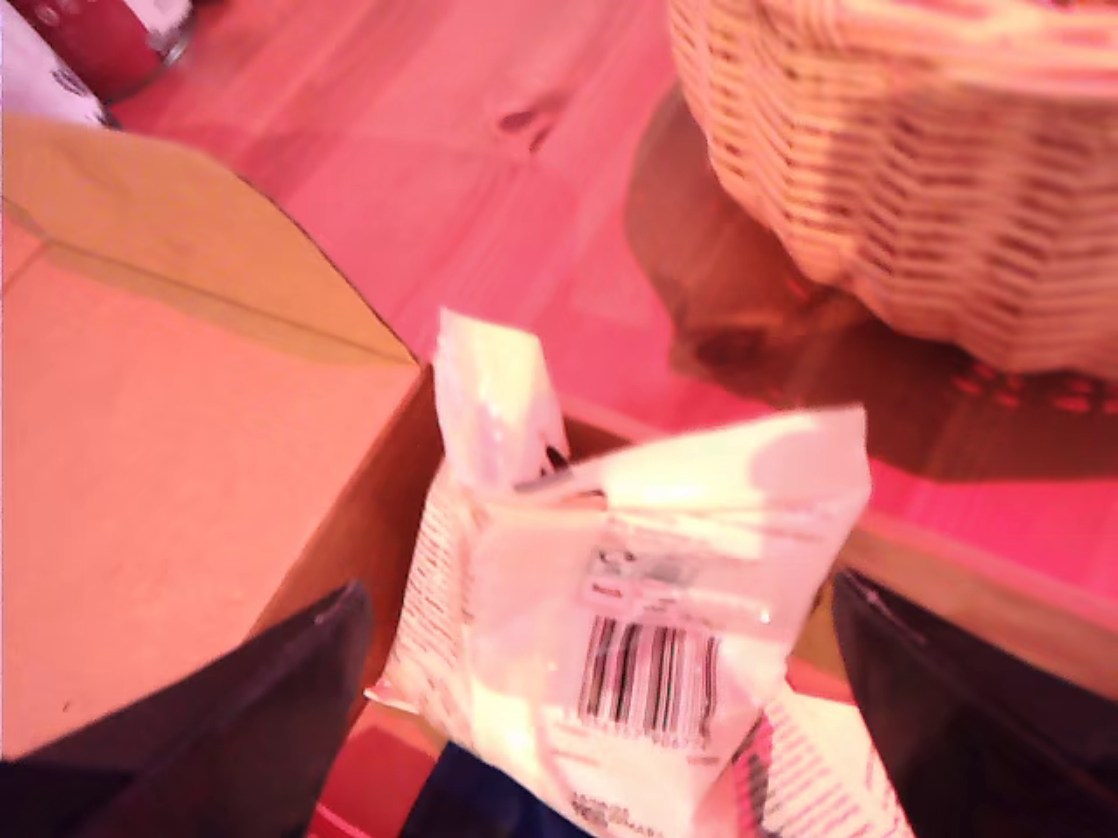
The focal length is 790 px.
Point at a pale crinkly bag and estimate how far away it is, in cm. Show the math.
Location: (600, 645)
Edge pixels: (416, 549), (795, 638)
Size in pixels = sqrt((795 - 416)^2 + (638 - 549)^2) = 389 px
Actual size ≈ 8.7 cm
Distance from the camera = focal length * actual size / size in pixels = 790 * 8.7 / 389 = 17.7 cm
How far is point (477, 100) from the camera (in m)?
0.352
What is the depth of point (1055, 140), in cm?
14.8
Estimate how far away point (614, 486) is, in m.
0.147
